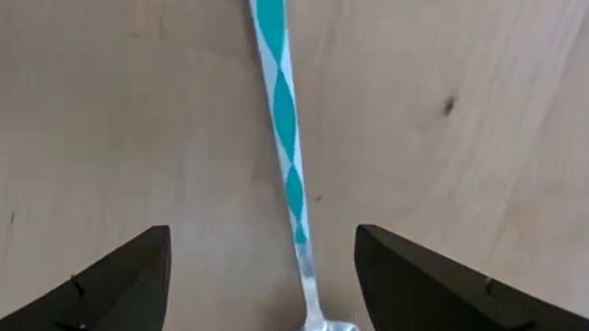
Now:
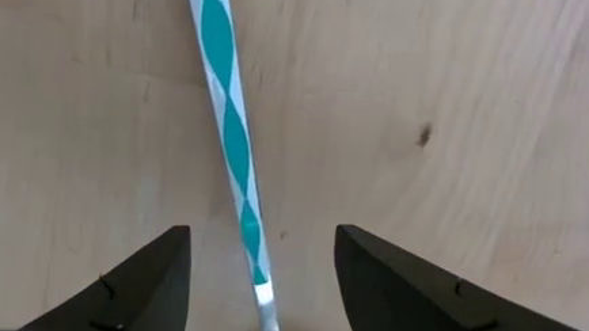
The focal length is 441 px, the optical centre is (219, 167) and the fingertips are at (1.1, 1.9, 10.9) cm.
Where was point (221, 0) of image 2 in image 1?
out of view
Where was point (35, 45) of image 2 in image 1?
[93, 19]
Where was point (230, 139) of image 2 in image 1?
[280, 109]
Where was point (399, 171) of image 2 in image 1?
[425, 140]
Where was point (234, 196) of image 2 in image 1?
[280, 162]
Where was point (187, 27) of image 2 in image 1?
[241, 3]
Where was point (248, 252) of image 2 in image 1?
[292, 213]
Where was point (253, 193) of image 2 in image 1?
[298, 160]
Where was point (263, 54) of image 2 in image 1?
[309, 30]
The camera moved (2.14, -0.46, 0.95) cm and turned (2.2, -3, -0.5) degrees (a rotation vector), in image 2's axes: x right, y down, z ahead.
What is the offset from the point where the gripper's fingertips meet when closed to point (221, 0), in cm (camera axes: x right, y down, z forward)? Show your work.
Match in image 1: out of view, so can't triangulate
Depth by eye ≈ 11.1 cm
Right of the camera = (x - centre x) × depth / focal length = (221 - 219) × 11.1 / 441 = 0.1 cm
Down from the camera = (y - centre y) × depth / focal length = (0 - 167) × 11.1 / 441 = -4.2 cm
From the fingertips = (right, down, depth) - fingertips = (0.1, -4.2, 11.1) - (1.1, 1.9, 10.9) = (-1.0, -6.1, 0.2) cm
If I closed now, would that point be between the fingertips? no
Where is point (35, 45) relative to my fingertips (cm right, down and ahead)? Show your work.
Match in image 1: (93, 19)
Lens distortion: small
Corrected for the turn = (93, 19) rotated by (-2.2, 3, 0.5) degrees = (120, 38)
Disparity in x = 120 - 35 = 85 px
Pixels from centre = 120 - 219 = -99 px
Depth = (focal length × move right - pixels from centre × move ahead) / disparity = (441 × 2.14 - (-99) × 0.95) / 85 = (943.74 - (-94.05)) / 85 = 1037.79 / 85 = 12.2 cm
Right of the camera = (x - centre x) × depth / focal length = (35 - 219) × 12.2 / 441 = -5.1 cm
Down from the camera = (y - centre y) × depth / focal length = (45 - 167) × 12.2 / 441 = -3.4 cm
From the fingertips = (right, down, depth) - fingertips = (-5.1, -3.4, 12.2) - (1.1, 1.9, 10.9) = (-6.2, -5.3, 1.3) cm
If I closed now, would that point be between the fingertips? no
